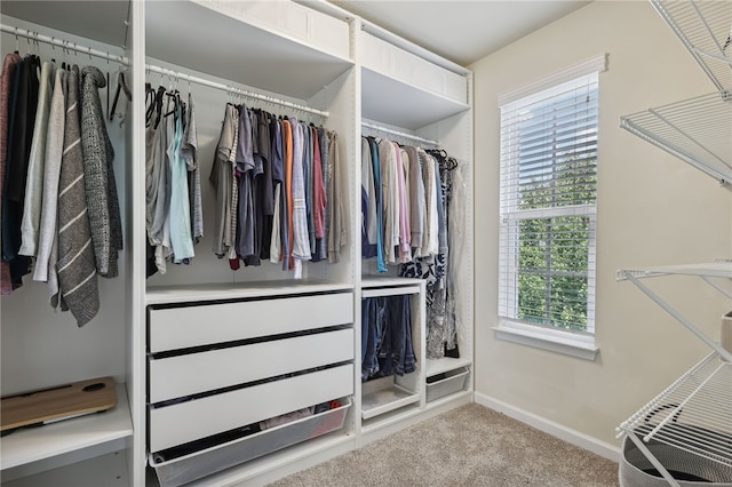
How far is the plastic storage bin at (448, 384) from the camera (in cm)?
247.5
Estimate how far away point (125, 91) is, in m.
1.632
